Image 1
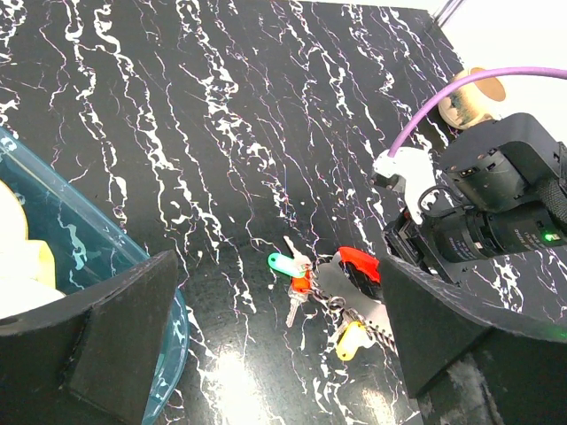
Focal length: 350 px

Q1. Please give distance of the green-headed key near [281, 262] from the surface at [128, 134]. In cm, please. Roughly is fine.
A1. approximately 25 centimeters

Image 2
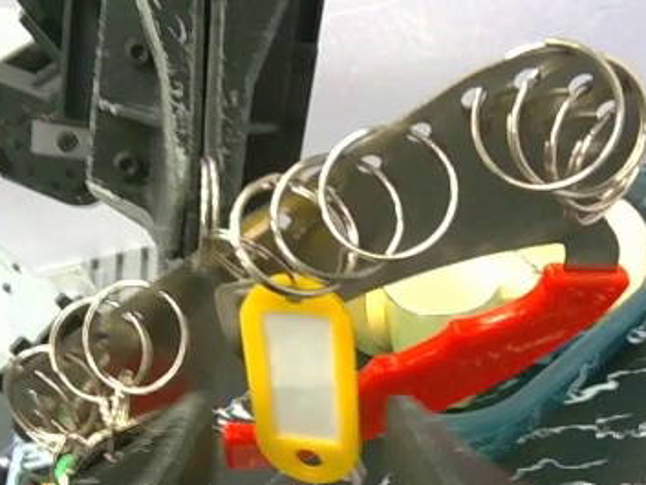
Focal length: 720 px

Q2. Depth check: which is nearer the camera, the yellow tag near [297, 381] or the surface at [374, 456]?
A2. the yellow tag near [297, 381]

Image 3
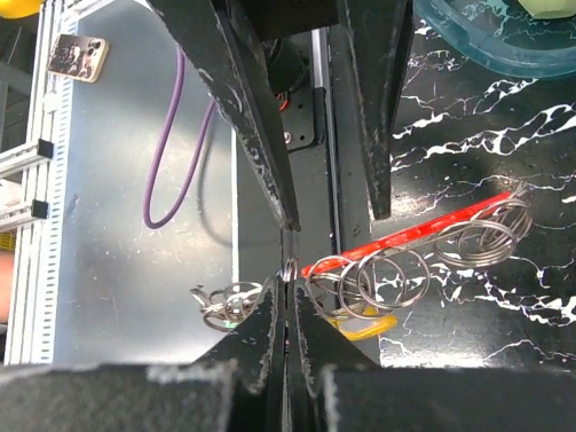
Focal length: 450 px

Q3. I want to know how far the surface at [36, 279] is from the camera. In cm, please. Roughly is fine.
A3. approximately 72 centimeters

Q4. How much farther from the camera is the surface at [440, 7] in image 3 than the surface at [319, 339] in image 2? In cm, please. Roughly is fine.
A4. 25 centimeters

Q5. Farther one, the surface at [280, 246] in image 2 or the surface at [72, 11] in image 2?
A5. the surface at [72, 11] in image 2

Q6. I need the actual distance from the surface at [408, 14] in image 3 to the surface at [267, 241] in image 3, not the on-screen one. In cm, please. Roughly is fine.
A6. approximately 41 centimeters

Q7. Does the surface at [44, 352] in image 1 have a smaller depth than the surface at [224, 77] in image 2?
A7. yes

